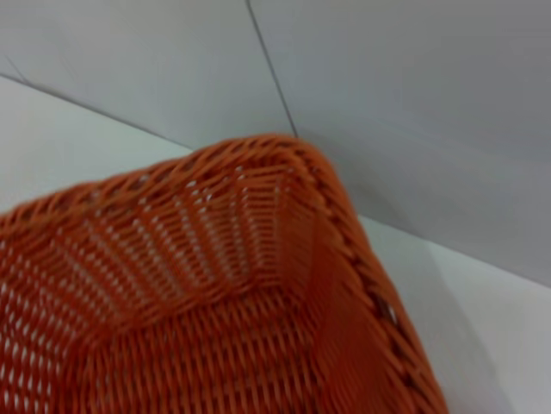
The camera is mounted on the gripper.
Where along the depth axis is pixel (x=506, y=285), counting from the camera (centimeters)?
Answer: 29.5
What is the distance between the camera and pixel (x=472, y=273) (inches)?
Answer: 11.9
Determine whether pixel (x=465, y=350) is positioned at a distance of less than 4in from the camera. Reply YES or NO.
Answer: NO
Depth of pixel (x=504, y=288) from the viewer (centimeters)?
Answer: 29.3
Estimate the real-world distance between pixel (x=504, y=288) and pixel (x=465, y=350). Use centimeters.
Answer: 4.4
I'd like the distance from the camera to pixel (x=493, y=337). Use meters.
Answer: 0.278
